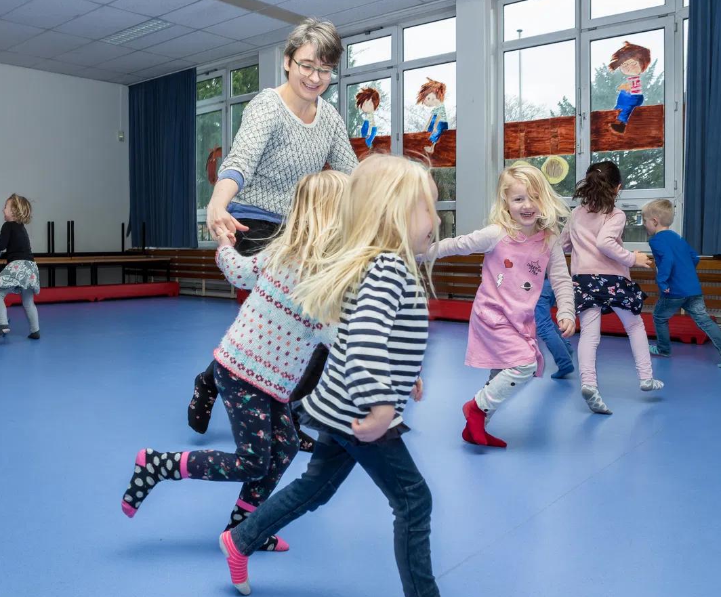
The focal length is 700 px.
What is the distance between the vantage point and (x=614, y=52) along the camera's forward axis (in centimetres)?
626

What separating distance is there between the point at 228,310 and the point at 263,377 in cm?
639

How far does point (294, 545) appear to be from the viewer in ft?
5.60

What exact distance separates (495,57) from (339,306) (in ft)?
21.0

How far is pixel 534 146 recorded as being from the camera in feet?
22.2

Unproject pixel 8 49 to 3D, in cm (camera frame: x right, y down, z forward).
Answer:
(-450, -318, 886)

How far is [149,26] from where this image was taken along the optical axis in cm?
788

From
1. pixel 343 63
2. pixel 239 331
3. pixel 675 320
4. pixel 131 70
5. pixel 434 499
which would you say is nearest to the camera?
pixel 239 331

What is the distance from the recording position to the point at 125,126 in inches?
431

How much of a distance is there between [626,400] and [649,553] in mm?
1792

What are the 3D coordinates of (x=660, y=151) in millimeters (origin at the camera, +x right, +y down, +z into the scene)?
(2594, -1273, 6040)

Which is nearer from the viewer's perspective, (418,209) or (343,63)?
(418,209)

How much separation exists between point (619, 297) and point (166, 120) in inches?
332

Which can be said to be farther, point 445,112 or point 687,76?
point 445,112

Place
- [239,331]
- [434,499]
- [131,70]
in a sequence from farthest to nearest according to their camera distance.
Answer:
[131,70] > [434,499] > [239,331]

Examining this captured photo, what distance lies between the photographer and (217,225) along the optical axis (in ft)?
5.93

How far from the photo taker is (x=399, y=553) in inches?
48.6

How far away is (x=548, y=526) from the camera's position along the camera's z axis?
5.94ft

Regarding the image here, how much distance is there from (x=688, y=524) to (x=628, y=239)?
4898mm

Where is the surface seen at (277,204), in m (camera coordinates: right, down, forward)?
(-0.27, -0.30, 2.26)

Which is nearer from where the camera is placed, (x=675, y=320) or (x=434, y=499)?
(x=434, y=499)

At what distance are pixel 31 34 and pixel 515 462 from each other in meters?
8.17

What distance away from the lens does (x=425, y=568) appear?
1230 mm
